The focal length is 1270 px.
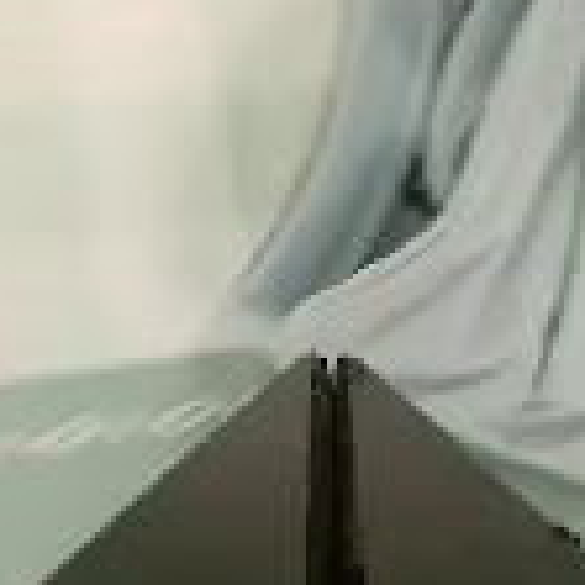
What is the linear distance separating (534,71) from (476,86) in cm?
2.1

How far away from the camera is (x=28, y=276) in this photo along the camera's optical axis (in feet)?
1.177

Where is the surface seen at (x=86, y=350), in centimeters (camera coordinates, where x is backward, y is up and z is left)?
(-36.7, -1.6, 5.9)

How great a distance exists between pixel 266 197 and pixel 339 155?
2.7 centimetres

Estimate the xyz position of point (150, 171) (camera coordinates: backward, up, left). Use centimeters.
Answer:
(-36.8, 3.5, 4.1)

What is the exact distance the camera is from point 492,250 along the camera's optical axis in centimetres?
40.7

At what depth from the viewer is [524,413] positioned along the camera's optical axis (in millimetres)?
418

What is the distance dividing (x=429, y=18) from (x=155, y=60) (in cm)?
9.0

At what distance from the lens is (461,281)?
0.406 metres

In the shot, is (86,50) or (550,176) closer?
(86,50)

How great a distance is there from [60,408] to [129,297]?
37mm

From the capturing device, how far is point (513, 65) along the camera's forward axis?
0.406 metres

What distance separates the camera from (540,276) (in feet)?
1.366

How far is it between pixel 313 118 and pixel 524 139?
0.073 m

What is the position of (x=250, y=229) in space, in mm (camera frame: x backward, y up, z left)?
(-381, 19, 13)

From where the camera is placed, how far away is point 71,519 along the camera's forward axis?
370 millimetres

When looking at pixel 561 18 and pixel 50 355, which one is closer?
pixel 50 355

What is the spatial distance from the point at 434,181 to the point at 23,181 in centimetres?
12.8

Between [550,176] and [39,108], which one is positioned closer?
[39,108]

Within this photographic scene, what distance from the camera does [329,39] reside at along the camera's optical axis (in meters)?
0.384

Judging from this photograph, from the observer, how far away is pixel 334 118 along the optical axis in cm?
38.7
